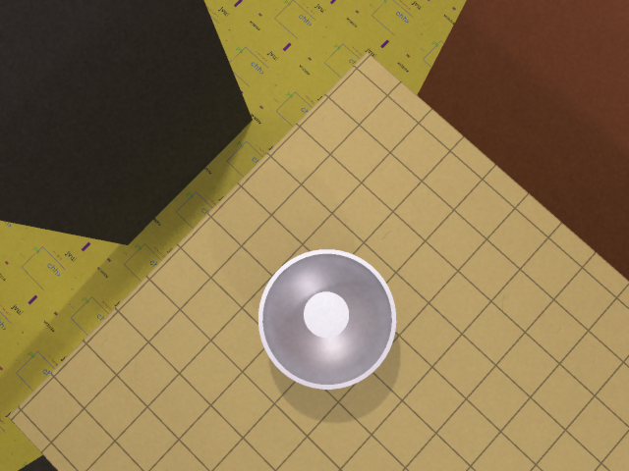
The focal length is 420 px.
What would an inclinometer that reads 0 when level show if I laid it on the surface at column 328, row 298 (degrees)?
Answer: approx. 0°
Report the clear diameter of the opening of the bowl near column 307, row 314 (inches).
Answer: approx. 4.4 inches
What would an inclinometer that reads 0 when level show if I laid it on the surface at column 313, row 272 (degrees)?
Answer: approx. 42°
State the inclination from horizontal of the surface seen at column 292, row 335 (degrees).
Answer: approx. 37°
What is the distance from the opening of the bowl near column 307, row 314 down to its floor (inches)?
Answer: approx. 1.6 inches
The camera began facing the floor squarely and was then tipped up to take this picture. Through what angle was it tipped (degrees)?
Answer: approx. 6°
